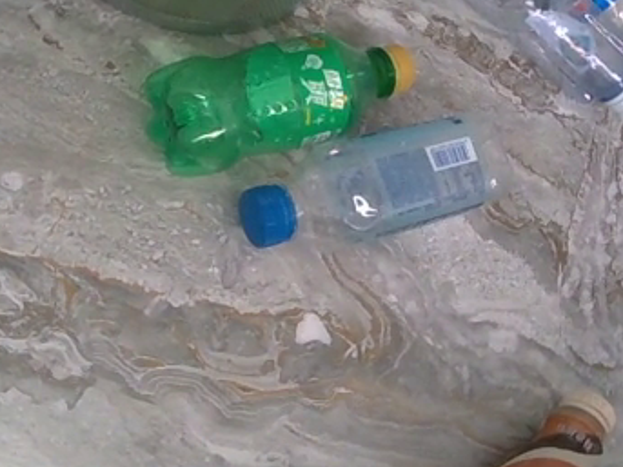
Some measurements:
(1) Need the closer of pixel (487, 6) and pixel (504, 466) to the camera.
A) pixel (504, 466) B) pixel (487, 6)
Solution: A)
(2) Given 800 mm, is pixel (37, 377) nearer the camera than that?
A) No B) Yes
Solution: B)
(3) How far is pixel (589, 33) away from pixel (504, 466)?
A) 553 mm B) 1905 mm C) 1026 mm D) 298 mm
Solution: D)
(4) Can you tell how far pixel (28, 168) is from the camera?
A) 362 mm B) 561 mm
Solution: A)
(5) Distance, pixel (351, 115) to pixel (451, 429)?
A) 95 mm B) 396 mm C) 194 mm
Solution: C)
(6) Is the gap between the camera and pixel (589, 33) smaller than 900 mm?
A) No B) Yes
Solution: B)
